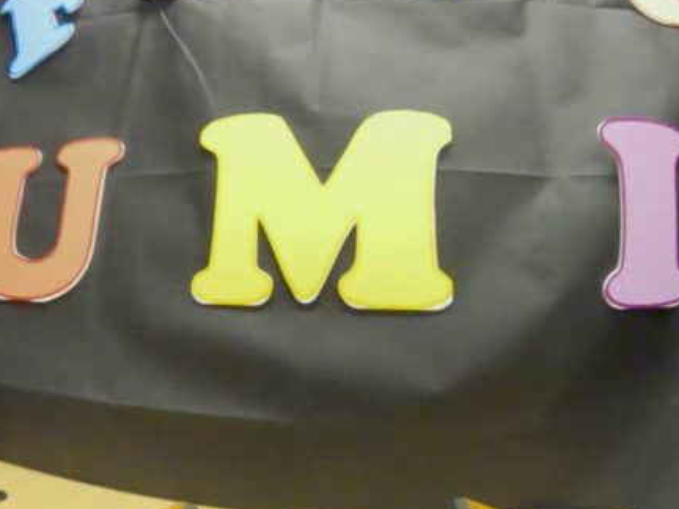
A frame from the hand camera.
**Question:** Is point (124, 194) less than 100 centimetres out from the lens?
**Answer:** yes

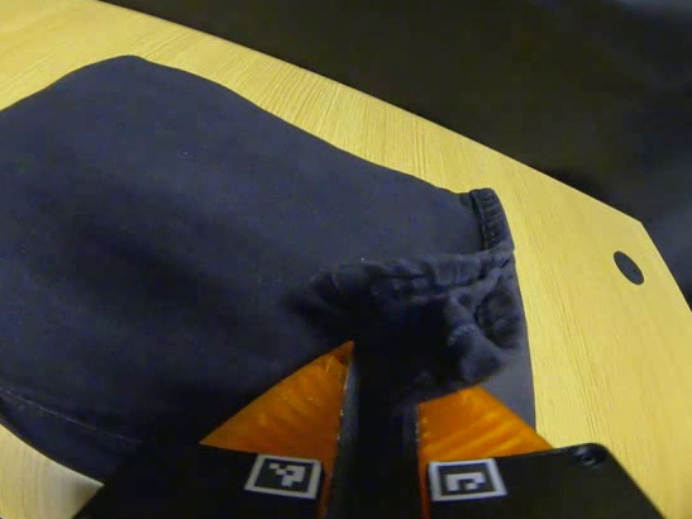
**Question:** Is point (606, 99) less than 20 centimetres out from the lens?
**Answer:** no

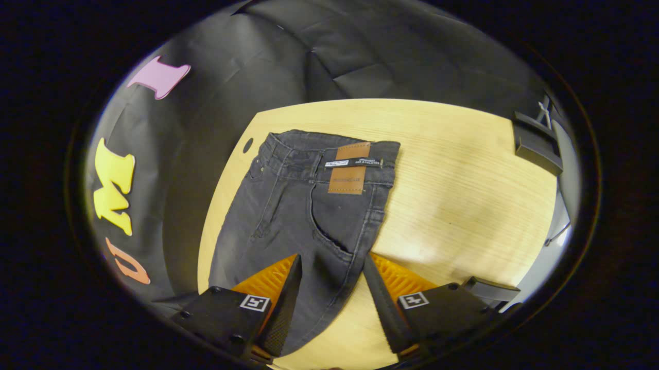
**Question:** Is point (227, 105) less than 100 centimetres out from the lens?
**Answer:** yes

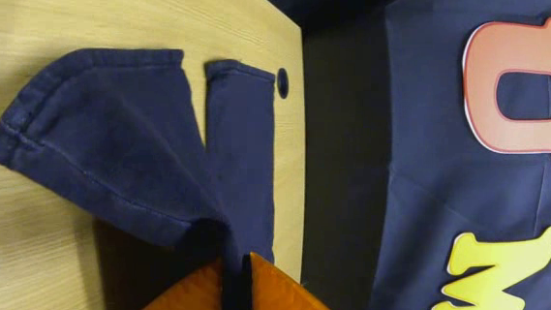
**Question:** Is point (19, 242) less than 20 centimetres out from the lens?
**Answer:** yes

